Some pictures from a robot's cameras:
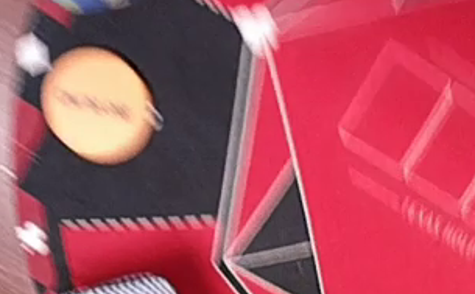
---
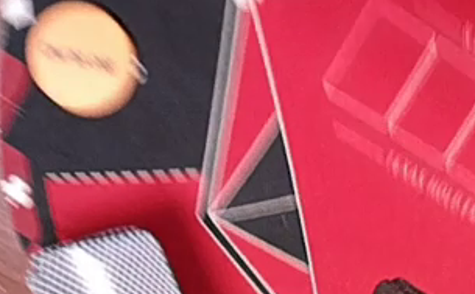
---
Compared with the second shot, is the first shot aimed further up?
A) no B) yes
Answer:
B
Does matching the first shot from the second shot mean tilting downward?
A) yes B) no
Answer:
B
